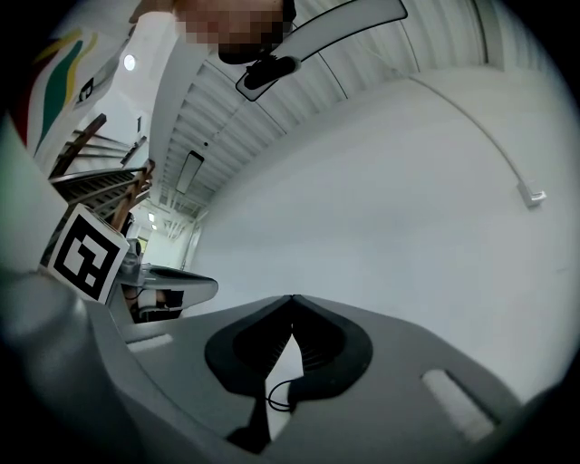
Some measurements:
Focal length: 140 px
Estimate how far from the lens the surface at x=232, y=199 is. In centimetres, please. A rough figure will do.
167 centimetres
which one closer to camera, the surface at x=323, y=113 or the surface at x=378, y=144?
The surface at x=378, y=144
In terms of distance from the camera, does the surface at x=218, y=209 exceed the surface at x=300, y=174?
Yes
Looking at this photo, what's the depth of the surface at x=313, y=151? In centimetres, please. A rough figure will do.
89 centimetres
